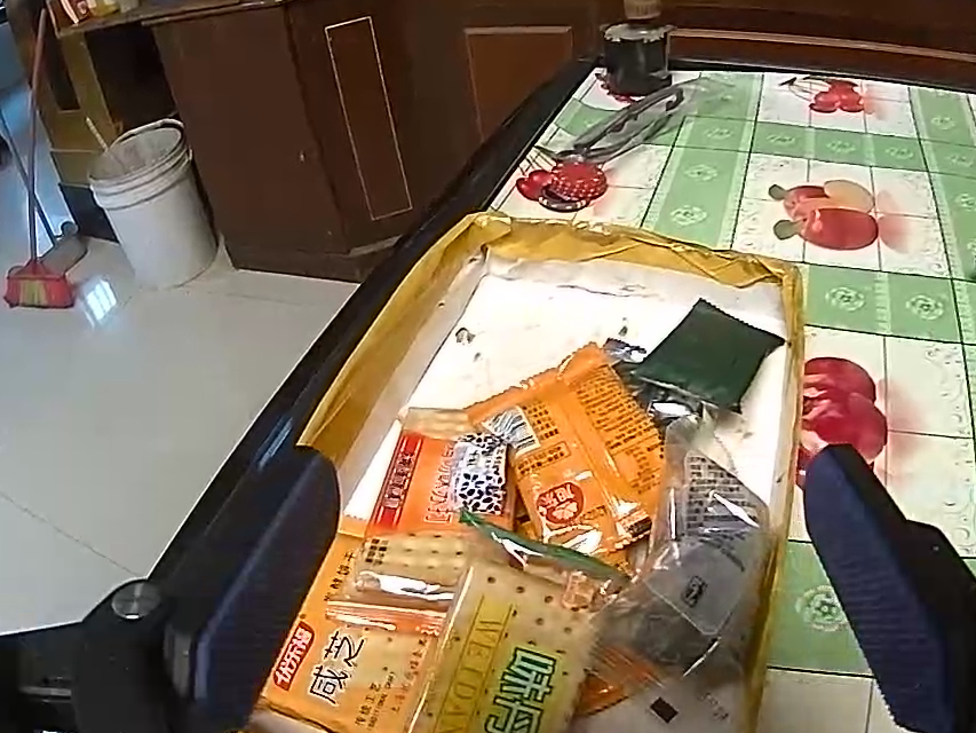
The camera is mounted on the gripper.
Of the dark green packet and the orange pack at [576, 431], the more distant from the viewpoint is the dark green packet.
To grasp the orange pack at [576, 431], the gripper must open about 59 millimetres.
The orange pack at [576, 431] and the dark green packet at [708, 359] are 77 millimetres apart.
